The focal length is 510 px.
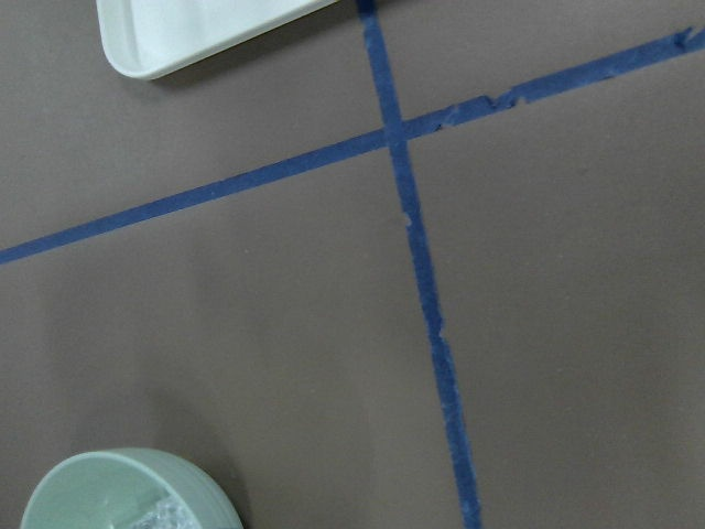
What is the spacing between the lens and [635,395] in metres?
0.221

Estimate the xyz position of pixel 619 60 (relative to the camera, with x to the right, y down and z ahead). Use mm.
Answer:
(117, -90, 225)

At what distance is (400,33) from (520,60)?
0.205 feet

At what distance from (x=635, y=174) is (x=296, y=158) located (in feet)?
0.546

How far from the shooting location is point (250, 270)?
0.957 feet

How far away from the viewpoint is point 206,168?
0.997 feet

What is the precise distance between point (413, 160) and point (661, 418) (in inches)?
6.34

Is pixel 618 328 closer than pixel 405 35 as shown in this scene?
Yes

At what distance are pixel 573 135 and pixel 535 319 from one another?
86 mm

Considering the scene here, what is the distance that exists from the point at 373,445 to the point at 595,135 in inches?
7.24

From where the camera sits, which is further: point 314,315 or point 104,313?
point 104,313

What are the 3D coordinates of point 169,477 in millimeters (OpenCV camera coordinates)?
(-90, 105, 248)

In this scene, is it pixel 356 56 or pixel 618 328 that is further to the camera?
pixel 356 56

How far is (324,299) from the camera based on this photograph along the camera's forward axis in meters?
0.275

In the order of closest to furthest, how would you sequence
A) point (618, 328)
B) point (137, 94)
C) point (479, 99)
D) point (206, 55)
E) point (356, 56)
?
point (618, 328), point (479, 99), point (356, 56), point (206, 55), point (137, 94)

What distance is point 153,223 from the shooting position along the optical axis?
1.043ft

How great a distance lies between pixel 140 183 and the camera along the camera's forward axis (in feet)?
1.056

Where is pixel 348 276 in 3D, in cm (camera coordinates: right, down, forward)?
(-0.3, 0.7, 27.0)

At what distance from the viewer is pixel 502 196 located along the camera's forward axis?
0.242m

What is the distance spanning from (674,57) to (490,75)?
77 millimetres

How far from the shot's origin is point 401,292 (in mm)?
259

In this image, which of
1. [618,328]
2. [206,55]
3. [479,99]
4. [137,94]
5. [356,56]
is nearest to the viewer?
[618,328]

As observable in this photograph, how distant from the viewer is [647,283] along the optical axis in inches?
8.66
